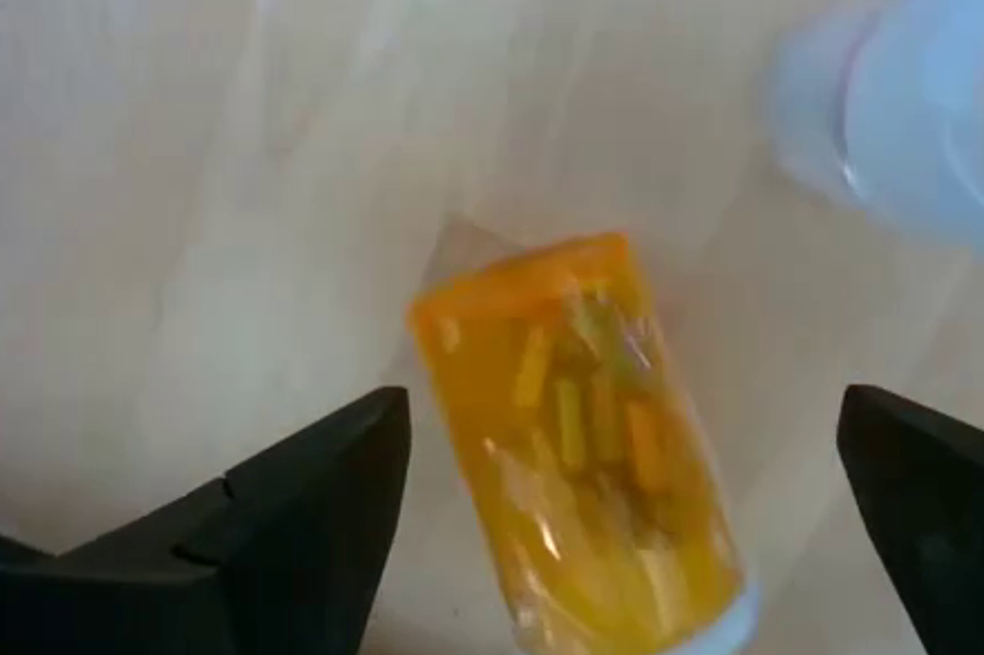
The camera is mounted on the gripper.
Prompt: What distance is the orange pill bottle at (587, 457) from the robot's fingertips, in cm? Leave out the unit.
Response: 0.7

